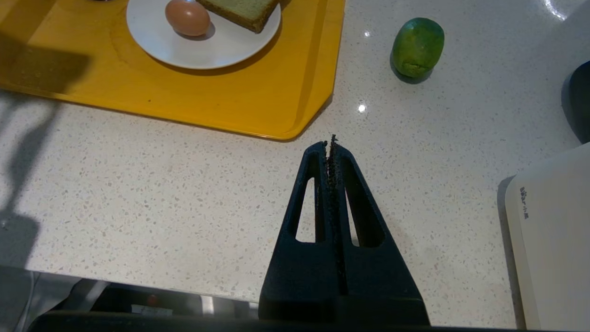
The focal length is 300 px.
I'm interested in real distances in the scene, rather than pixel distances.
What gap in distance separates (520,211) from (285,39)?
0.311 m

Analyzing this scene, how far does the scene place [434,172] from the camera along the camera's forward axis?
0.310 m

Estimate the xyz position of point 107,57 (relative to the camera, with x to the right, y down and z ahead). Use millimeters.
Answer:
(-225, -130, 362)

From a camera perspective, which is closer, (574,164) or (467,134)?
(574,164)

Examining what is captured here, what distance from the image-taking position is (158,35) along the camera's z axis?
1.198 feet

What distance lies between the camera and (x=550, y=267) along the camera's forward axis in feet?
0.791

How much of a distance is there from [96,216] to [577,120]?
1.696 feet

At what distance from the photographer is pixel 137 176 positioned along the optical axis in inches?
11.95

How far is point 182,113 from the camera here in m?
0.335

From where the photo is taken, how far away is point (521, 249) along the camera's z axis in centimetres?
26.6

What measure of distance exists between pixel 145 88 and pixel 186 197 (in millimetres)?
146

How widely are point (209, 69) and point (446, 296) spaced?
1.122ft

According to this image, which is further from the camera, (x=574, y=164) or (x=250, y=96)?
(x=250, y=96)

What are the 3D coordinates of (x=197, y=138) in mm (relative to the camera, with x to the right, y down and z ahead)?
(-104, -29, 322)

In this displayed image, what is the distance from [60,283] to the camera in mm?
297

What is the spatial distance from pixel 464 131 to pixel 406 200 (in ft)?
0.354

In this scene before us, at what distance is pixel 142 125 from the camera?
1.072ft

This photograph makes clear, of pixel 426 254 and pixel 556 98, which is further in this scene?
pixel 556 98

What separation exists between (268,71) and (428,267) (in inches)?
10.56

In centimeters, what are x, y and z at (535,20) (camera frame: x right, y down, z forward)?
(31.1, -18.9, 38.7)

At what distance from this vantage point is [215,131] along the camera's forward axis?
32.6 cm
